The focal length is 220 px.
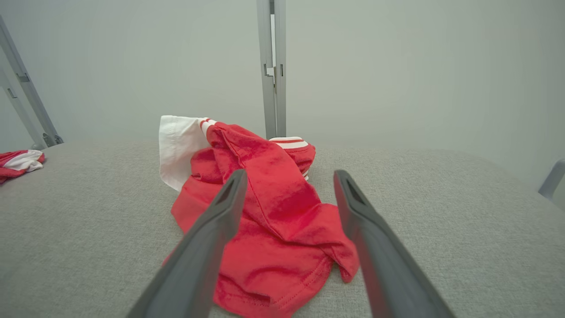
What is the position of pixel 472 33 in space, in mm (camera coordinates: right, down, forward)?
(512, -333, 565)

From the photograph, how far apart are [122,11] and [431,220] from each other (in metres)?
0.961

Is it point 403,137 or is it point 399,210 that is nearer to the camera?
point 399,210

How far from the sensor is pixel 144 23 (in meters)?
0.674

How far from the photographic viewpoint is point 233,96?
743 millimetres

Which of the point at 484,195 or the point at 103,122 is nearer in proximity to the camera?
the point at 484,195

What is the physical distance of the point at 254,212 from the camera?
215 mm

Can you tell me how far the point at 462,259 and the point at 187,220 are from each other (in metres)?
0.297

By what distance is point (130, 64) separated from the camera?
29.19 inches

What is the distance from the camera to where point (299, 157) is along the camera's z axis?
0.931 feet

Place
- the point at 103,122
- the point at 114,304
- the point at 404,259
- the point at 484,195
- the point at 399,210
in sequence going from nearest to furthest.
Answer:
the point at 404,259, the point at 114,304, the point at 399,210, the point at 484,195, the point at 103,122

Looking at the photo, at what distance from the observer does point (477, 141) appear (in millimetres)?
693

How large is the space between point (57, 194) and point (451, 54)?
930 mm

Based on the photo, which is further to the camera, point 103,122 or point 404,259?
point 103,122

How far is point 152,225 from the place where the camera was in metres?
0.263

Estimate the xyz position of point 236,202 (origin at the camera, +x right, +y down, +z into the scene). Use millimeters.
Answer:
(-19, 19, 90)

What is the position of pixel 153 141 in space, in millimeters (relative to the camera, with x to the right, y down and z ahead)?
(-296, -36, 498)

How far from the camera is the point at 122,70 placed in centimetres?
75.7

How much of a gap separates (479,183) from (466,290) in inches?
8.73

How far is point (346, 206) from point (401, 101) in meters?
0.708

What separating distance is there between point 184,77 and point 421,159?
0.732 meters

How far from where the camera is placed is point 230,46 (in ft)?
2.204

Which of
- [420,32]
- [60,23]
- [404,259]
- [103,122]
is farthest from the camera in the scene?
[103,122]
